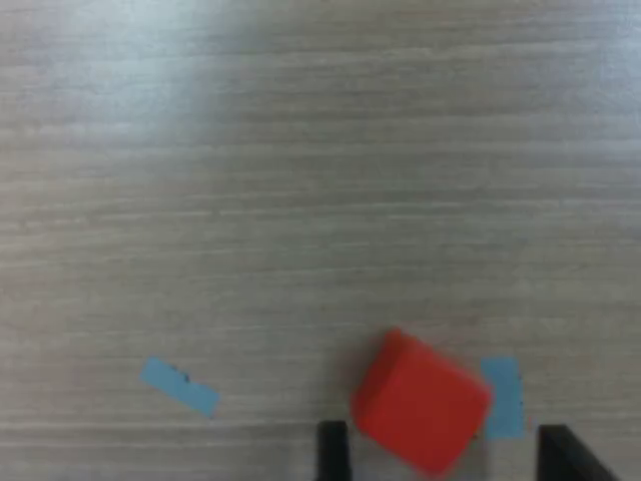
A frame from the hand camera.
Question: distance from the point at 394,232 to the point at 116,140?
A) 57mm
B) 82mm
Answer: B

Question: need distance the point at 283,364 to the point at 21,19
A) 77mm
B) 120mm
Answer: B

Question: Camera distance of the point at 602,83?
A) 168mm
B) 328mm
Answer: A

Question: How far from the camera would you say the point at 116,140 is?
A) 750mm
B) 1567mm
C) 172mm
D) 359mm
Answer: C

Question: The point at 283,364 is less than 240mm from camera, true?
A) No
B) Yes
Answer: B

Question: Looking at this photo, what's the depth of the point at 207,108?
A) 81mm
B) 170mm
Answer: B

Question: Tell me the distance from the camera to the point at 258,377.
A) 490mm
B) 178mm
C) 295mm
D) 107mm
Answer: B

